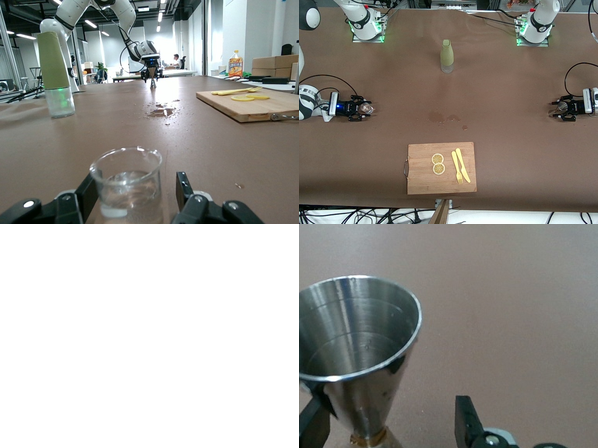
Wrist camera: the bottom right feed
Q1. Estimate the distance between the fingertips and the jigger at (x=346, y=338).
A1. Around 65 mm, I'd say.

